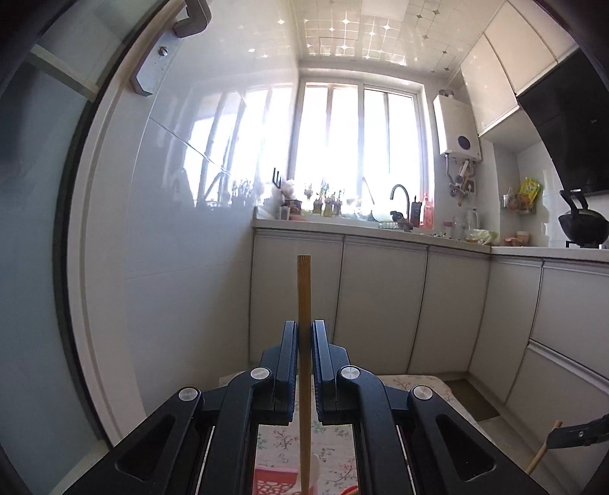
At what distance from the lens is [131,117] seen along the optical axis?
0.154 meters

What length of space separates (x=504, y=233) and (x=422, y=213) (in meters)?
0.638

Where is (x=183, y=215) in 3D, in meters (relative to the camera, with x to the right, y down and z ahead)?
(-0.287, -0.122, 0.489)

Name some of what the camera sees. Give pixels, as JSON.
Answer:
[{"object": "light wooden chopstick", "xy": [303, 305]}]

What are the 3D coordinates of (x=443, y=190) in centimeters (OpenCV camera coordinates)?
(102.4, -56.7, 145.3)

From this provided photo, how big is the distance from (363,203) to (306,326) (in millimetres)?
1607

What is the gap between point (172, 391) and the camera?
0.453 metres

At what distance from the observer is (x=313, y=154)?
5.458 feet

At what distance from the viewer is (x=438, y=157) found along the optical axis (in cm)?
143.0

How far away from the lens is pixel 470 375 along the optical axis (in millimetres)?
970

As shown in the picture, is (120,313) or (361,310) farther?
(361,310)

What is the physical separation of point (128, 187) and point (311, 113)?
1900mm

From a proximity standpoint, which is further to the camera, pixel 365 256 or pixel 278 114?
pixel 278 114

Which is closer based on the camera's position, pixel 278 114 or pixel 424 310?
pixel 424 310

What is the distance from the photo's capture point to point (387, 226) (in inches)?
54.52

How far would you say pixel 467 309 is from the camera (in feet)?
3.201

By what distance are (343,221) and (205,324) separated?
3.887ft

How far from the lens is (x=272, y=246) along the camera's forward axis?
1038mm
